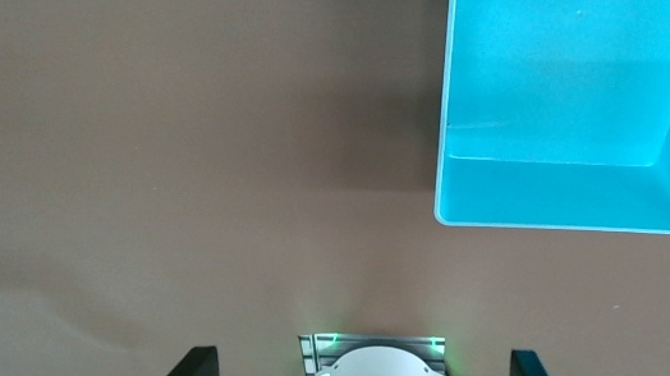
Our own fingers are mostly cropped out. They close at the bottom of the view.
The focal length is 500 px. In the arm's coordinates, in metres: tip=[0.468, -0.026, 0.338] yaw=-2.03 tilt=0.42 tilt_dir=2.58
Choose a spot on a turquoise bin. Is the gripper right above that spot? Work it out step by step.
Turquoise bin: pixel (570, 212)
Spot straight below the gripper: (400, 58)
Offset right in the image ≈ 0.151 m
Offset up in the image ≈ -0.114 m
Image right, in the arm's axes = (cos(yaw), sin(yaw)) = (cos(-2.03), sin(-2.03)) = (-0.443, -0.896)
Image up, in the arm's axes = (-sin(yaw), cos(yaw)) = (0.896, -0.443)
Move = offset right × image right + offset up × image up = 0.151 × (-0.443, -0.896) + (-0.114) × (0.896, -0.443) = (-0.169, -0.085) m
Goal = tip + move = (0.468, -0.026) + (-0.169, -0.085) = (0.299, -0.111) m
Length of the move = √((-0.169)² + (-0.085)²) = 0.189 m
Lined up (within 0.02 m)? 0.189 ≥ 0.02, so no
